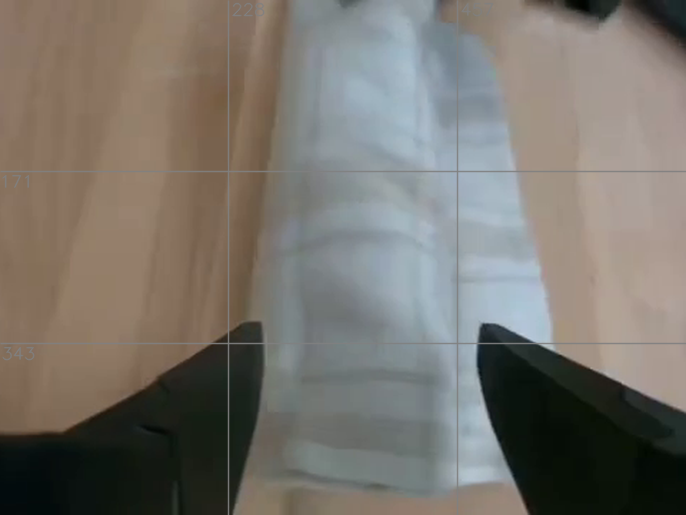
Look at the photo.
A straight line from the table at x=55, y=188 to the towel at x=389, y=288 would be 116 mm long.
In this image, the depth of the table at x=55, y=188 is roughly 151 mm.
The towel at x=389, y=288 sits 154 mm from the camera.
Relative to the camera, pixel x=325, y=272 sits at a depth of 153 mm.
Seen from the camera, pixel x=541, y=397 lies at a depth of 79 mm.
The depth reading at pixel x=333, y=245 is 155 mm.
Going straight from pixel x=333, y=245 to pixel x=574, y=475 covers 100 mm.
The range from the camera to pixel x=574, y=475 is 70 mm.
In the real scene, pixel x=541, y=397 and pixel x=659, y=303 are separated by 294 mm, point to point.
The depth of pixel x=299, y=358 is 145 mm.
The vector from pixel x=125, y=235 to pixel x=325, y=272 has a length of 71 mm.
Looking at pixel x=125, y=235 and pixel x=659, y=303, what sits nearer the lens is pixel x=125, y=235.
